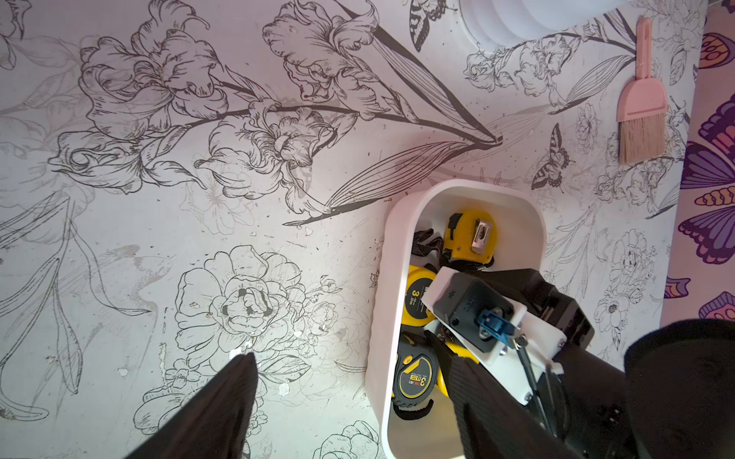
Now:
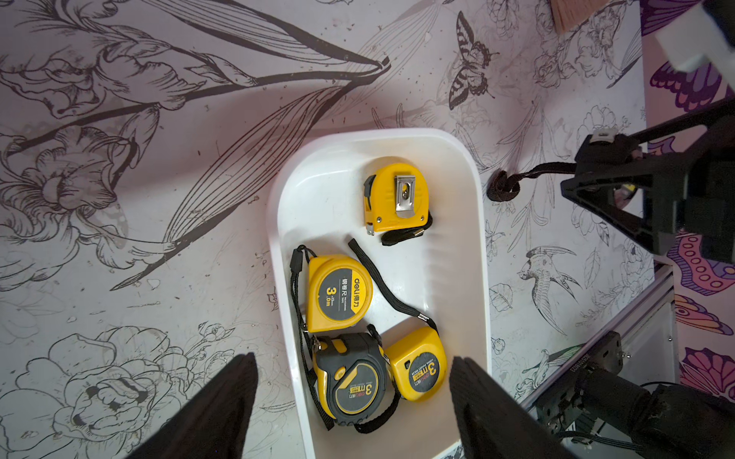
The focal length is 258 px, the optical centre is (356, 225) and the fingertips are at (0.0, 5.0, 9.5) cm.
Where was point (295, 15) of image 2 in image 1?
[455, 88]
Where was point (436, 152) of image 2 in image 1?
[519, 214]
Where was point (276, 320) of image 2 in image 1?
[369, 296]
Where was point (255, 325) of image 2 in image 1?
[355, 293]
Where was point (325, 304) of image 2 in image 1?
[409, 302]
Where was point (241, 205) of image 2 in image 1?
[379, 200]
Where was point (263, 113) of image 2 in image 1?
[414, 143]
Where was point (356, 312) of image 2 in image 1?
[428, 316]
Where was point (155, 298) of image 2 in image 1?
[305, 243]
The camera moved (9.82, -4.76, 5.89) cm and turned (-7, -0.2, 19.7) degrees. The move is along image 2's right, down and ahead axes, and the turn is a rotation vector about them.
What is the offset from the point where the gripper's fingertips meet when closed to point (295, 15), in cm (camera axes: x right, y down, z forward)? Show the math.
Match in image 1: (455, 88)
Lens distortion: small
Without the rotation = (455, 88) rotated by (7, 0.2, -19.7) degrees = (402, 16)
Parallax in x = 402 - 295 = 107 px
Pixels from centre = 402 - 356 = 46 px
Depth = (focal length * move right - pixels from centre * move ahead) / parallax = (258 * 9.82 - 46 * 5.89) / 107 = (2533.56 - 270.94) / 107 = 2262.62 / 107 = 21.1 cm
Right of the camera ≈ -5.0 cm
Down from the camera ≈ -16.1 cm
From the fingertips = (right, down, depth) - fingertips = (-5.0, -16.1, 21.1) - (0.0, 5.0, 9.5) = (-5.0, -21.1, 11.6) cm
Would the fingertips close on that exact spot? no
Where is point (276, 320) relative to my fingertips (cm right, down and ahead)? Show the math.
Match in image 1: (369, 296)
Lens distortion: small
Without the rotation = (369, 296) rotated by (7, 0.2, -19.7) degrees = (387, 255)
Parallax in x = 387 - 276 = 111 px
Pixels from centre = 387 - 356 = 31 px
Depth = (focal length * move right - pixels from centre * move ahead) / parallax = (258 * 9.82 - 31 * 5.89) / 111 = (2533.56 - 182.59) / 111 = 2350.97 / 111 = 21.2 cm
Right of the camera ≈ -6.6 cm
Down from the camera ≈ 7.3 cm
From the fingertips = (right, down, depth) - fingertips = (-6.6, 7.3, 21.2) - (0.0, 5.0, 9.5) = (-6.6, 2.3, 11.7) cm
Would the fingertips close on that exact spot? no
